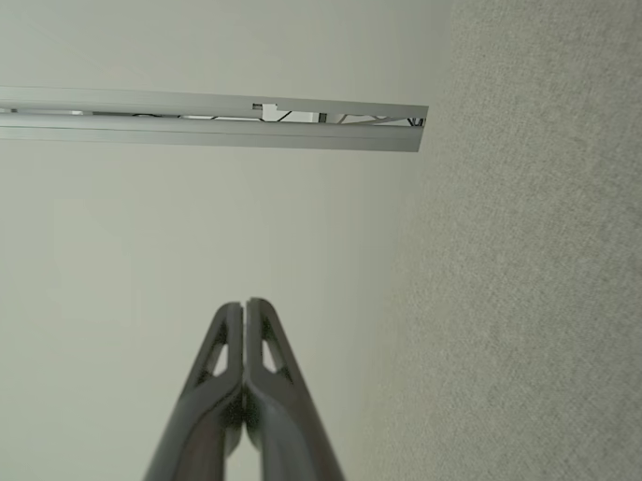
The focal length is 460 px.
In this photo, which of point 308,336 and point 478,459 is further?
point 308,336

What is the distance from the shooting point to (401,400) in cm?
41.1

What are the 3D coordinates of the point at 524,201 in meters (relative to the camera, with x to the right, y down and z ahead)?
(0.099, -0.019, 0.250)

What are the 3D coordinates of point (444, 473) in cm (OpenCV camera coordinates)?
(8.0, 15.3, 30.9)

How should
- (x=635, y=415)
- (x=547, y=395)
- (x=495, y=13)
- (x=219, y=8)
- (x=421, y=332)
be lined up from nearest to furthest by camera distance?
(x=635, y=415)
(x=547, y=395)
(x=495, y=13)
(x=421, y=332)
(x=219, y=8)

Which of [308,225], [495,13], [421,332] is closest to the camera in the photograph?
[495,13]

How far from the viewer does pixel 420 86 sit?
705 mm

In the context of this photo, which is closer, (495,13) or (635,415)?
(635,415)

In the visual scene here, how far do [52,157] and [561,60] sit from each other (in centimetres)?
67.7

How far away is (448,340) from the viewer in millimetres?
321

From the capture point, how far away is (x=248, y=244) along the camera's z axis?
772 mm

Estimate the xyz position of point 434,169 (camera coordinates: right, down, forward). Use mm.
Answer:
(85, -54, 381)

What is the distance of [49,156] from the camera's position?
66.4 cm

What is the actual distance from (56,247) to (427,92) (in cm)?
63.5

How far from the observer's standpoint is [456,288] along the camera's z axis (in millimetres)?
314

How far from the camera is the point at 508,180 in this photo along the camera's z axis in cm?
26.6

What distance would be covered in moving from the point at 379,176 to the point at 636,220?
57.5 cm

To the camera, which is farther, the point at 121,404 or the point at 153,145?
the point at 121,404

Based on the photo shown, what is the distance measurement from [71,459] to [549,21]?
1132 mm

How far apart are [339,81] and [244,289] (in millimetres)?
368

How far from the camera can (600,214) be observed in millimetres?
199

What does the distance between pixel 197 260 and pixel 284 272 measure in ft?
0.501

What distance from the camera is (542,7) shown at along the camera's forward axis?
0.252 meters
